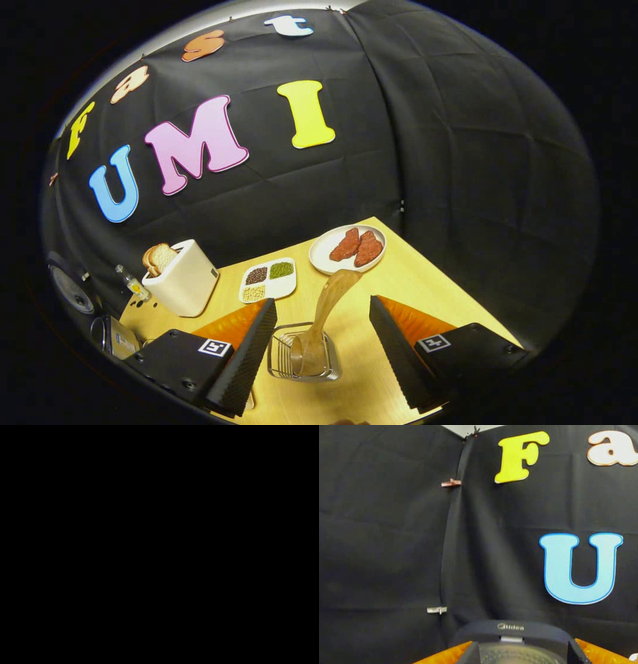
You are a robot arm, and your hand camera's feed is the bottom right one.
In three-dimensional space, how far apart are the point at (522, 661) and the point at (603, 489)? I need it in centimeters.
74.4 centimeters

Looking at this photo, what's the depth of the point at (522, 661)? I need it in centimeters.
26.7 centimeters

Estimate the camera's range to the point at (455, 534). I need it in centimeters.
104.6 centimeters

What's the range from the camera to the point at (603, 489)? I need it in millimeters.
655 millimeters

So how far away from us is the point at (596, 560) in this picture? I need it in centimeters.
63.5 centimeters

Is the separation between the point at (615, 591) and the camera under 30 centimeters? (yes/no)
no

